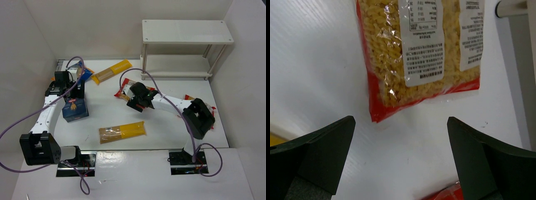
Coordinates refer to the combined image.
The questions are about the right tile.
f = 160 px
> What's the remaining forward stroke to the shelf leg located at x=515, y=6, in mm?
That'd be 161 mm.
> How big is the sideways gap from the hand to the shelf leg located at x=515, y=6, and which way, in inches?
Close to 6.1 in to the right.
